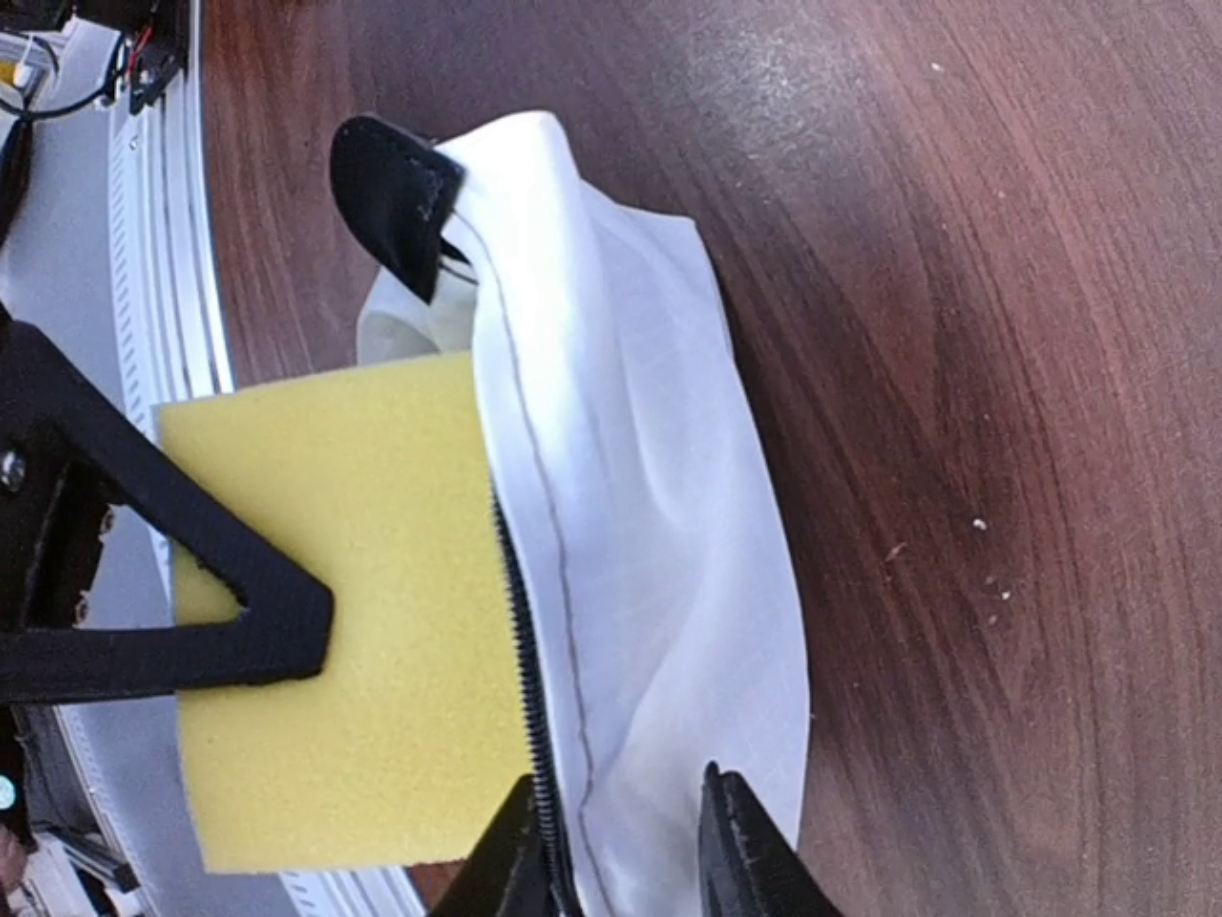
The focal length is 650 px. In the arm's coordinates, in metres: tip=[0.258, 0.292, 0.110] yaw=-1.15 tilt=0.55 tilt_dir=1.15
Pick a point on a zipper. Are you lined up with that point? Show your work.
Zipper: pixel (548, 812)
Going straight down, the gripper lands at: (630, 801)
Offset right in the picture ≈ -0.001 m
Offset up in the picture ≈ 0.012 m
Picture right, in the arm's axes = (cos(yaw), sin(yaw)) = (cos(-1.15), sin(-1.15)) = (0.408, -0.913)
Picture up, in the arm's axes = (-sin(yaw), cos(yaw)) = (0.913, 0.408)
Move = offset right · picture right + offset up · picture up = -0.001 · (0.408, -0.913) + 0.012 · (0.913, 0.408) = (0.011, 0.006) m
Goal = tip + move = (0.258, 0.292) + (0.011, 0.006) = (0.269, 0.298) m
Distance to move = √(0.011² + 0.006²) = 0.013 m
Lined up (within 0.02 m)? 0.013 < 0.02, so yes
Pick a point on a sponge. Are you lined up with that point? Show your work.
Sponge: pixel (375, 763)
Going straight down, the gripper lands at: (630, 801)
Offset right in the picture ≈ -0.042 m
Offset up in the picture ≈ 0.004 m
Picture right, in the arm's axes = (cos(yaw), sin(yaw)) = (cos(-1.15), sin(-1.15)) = (0.408, -0.913)
Picture up, in the arm's axes = (-sin(yaw), cos(yaw)) = (0.913, 0.408)
Move = offset right · picture right + offset up · picture up = -0.042 · (0.408, -0.913) + 0.004 · (0.913, 0.408) = (-0.013, 0.040) m
Goal = tip + move = (0.258, 0.292) + (-0.013, 0.040) = (0.245, 0.332) m
Distance to move = √((-0.013)² + 0.040²) = 0.042 m
Lined up (within 0.02 m)? 0.042 ≥ 0.02, so no
